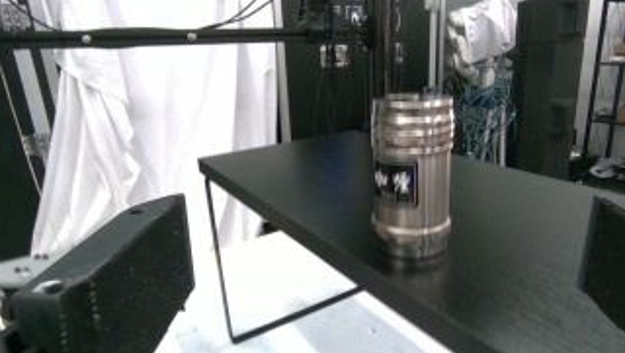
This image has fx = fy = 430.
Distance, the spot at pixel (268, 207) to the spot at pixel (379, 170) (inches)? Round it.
5 in.
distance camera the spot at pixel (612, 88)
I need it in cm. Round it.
281 cm.
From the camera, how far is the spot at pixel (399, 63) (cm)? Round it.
241 cm.
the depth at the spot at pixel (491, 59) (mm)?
2520 mm.
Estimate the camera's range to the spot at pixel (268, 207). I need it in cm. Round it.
31 cm.
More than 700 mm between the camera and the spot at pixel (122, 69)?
Yes.
